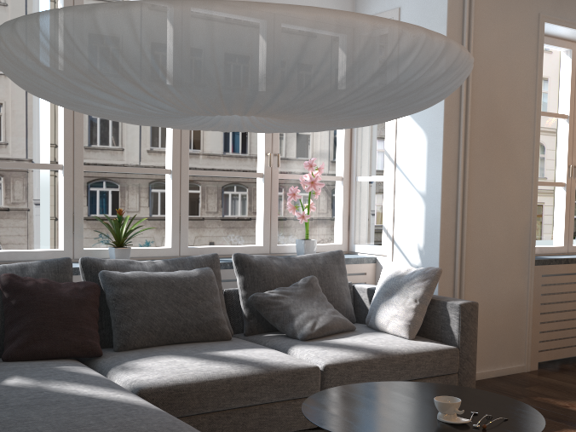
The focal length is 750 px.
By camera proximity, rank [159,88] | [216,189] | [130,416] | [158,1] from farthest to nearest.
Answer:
[216,189], [130,416], [159,88], [158,1]

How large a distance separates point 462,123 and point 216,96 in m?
3.22

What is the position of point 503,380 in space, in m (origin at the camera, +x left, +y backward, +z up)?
(-1.47, -5.09, -1.13)

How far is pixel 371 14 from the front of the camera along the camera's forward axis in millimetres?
5445

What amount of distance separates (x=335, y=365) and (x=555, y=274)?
9.05 feet

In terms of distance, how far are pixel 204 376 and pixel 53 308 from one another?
0.85 m

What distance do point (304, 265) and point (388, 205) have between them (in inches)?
36.6

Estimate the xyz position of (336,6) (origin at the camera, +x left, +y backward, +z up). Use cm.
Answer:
(-35, -552, 151)

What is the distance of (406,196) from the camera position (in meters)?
5.12

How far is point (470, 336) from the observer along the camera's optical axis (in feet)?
13.8

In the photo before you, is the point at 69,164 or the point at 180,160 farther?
the point at 180,160

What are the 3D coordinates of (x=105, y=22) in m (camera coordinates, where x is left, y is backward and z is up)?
(0.41, -1.74, 0.44)

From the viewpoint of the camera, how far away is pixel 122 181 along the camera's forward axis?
53686mm

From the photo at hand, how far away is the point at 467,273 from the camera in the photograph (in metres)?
5.00

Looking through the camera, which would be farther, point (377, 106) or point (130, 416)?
point (130, 416)

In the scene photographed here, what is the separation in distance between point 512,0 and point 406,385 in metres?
3.22

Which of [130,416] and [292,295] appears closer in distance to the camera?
[130,416]

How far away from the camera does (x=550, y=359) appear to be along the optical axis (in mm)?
5514

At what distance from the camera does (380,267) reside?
5345 millimetres

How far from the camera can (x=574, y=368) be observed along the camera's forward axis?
18.1 ft

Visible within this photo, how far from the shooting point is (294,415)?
3.55 meters

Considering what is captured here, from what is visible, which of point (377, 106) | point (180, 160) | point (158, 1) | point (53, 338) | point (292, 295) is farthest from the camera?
point (180, 160)

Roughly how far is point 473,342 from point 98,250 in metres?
2.28
